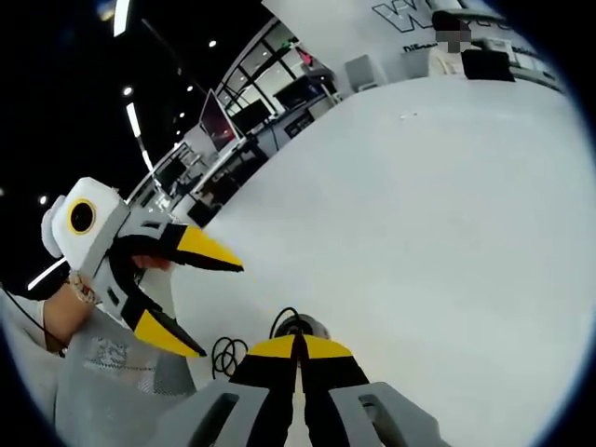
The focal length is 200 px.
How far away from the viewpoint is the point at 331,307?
0.505 ft

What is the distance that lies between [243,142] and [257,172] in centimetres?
13.2

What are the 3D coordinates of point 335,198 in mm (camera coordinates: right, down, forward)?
(47, -51, 255)

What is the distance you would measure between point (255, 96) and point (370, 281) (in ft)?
13.149

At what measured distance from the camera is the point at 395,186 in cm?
20.5

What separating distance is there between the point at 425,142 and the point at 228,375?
1.269 feet

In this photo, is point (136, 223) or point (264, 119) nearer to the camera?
point (136, 223)

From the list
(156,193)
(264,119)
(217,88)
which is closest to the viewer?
(264,119)

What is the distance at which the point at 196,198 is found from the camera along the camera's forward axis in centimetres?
319.4

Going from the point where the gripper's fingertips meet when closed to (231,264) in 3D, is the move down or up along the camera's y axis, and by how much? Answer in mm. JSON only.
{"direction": "up", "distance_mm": 44}

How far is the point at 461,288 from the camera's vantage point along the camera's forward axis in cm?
9.9

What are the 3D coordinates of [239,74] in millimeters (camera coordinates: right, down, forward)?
(-1143, -3074, 2646)

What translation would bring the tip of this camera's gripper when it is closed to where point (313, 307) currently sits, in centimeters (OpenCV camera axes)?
(0.7, 0.0, 3.8)

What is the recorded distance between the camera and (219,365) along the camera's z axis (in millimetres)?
170

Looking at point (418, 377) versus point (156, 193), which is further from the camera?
point (156, 193)

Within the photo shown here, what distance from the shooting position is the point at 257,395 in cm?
4.6

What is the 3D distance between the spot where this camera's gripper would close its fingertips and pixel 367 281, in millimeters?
62

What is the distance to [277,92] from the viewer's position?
252.9cm

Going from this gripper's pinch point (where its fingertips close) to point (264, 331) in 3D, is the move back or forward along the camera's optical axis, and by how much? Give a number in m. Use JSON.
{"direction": "forward", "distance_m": 0.047}

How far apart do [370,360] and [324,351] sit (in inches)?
2.11

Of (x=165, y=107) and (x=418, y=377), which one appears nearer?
(x=418, y=377)

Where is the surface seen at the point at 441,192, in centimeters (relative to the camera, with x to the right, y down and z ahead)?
(14.4, -4.6, 15.9)

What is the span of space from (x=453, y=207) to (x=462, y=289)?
0.082 m

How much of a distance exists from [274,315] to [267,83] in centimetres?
374.1

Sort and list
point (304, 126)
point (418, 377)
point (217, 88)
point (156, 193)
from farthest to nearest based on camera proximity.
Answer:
point (156, 193) → point (217, 88) → point (304, 126) → point (418, 377)

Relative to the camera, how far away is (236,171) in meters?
2.608

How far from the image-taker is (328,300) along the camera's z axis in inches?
6.33
